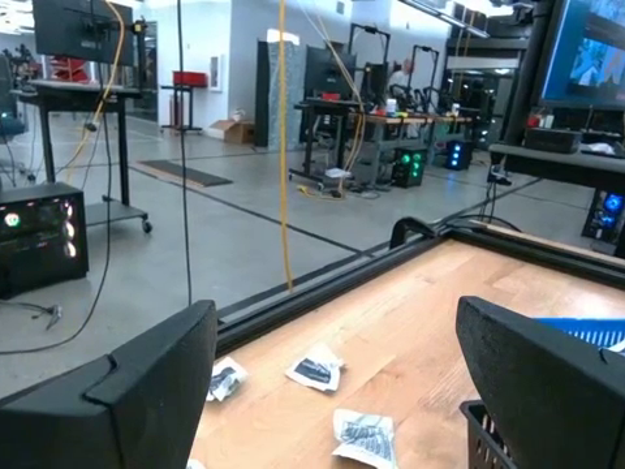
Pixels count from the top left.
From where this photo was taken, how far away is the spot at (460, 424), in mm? That's 340 millimeters.
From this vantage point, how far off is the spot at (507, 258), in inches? Depth: 27.8 inches.
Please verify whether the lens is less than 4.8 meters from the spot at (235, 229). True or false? true
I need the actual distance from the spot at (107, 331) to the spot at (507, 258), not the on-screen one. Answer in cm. ~140.2 centimeters
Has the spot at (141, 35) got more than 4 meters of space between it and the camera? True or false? false
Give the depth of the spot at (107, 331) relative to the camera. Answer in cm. About 153.2 centimeters.
